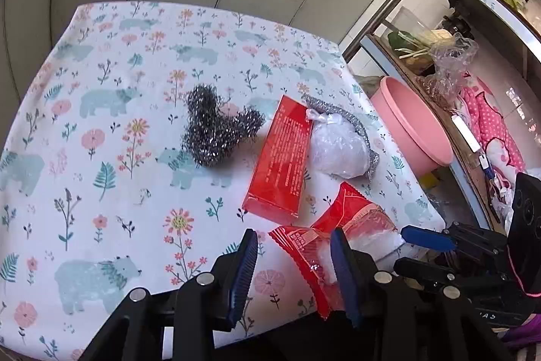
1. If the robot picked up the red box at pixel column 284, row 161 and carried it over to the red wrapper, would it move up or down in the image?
down
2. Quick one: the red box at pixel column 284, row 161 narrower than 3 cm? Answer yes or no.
no
